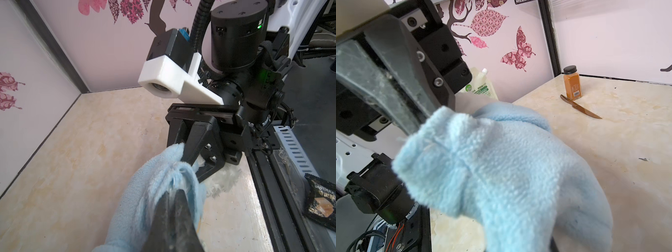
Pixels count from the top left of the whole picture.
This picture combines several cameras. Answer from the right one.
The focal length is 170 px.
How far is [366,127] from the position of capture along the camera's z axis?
0.141 meters

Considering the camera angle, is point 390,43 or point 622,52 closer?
point 390,43

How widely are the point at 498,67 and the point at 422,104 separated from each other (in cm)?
70.4

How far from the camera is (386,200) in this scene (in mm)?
367

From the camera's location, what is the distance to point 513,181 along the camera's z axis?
2.45 inches

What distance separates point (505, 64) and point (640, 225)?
27.12 inches

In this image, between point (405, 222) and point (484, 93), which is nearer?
point (405, 222)

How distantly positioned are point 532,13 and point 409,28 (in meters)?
0.770

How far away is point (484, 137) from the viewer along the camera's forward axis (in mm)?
67

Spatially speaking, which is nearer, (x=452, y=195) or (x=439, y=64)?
(x=452, y=195)

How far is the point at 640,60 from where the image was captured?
1.646 ft

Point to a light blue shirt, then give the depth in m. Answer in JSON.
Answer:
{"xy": [508, 175], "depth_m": 0.063}

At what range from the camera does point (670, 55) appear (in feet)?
1.407

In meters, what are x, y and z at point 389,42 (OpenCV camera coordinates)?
(-0.062, -0.043, 0.096)

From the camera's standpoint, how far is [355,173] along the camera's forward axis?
340 mm

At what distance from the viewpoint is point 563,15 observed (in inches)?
27.16

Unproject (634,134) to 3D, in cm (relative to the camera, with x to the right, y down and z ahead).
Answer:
(29.9, 1.9, 35.0)

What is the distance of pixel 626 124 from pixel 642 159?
115 millimetres
